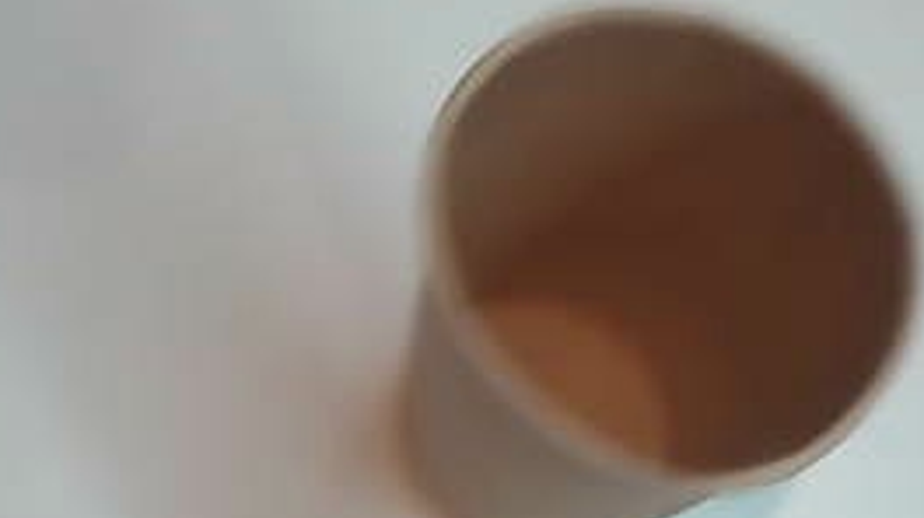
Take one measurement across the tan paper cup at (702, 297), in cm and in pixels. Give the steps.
Actual span: about 7.1 cm
Edges: (423, 265), (910, 321)
Apparent span = sqrt((910 - 423)^2 + (321 - 265)^2) = 490 px
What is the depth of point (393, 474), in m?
0.294
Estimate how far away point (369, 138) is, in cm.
32.0
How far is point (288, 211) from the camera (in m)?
0.309
